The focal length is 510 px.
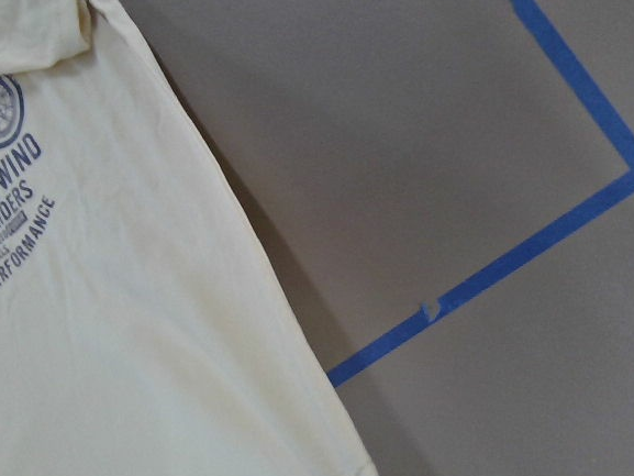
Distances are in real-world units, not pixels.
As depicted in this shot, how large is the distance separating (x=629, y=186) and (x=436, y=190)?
9.1cm

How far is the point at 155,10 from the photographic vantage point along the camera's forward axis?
294 mm

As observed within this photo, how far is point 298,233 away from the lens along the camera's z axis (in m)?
0.286

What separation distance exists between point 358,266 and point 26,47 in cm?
23.9

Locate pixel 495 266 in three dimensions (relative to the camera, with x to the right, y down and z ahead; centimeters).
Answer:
(9.3, 1.5, 26.2)

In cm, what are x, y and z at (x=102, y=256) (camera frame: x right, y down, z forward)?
(-12.8, 1.1, 30.8)

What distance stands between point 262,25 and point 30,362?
0.836 feet

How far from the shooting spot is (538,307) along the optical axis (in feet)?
0.849

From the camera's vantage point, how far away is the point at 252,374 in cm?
25.3

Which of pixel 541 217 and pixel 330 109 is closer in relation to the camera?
pixel 541 217

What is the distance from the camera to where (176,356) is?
0.288 metres

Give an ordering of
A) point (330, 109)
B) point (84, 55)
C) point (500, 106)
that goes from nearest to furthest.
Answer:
point (500, 106) < point (330, 109) < point (84, 55)

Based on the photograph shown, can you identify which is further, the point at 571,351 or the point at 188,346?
the point at 188,346

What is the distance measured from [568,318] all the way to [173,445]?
0.230m

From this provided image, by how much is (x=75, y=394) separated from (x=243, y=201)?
0.535 ft

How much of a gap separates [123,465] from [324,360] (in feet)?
0.466

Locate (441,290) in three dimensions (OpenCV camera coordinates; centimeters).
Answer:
(6.7, 2.8, 27.0)

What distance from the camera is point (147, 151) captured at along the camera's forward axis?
11.63 inches

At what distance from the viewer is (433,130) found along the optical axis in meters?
0.263

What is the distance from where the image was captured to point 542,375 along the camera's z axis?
0.261 meters

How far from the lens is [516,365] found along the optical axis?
26.4cm

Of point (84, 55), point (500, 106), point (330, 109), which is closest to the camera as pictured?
point (500, 106)

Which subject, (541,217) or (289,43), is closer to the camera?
(541,217)
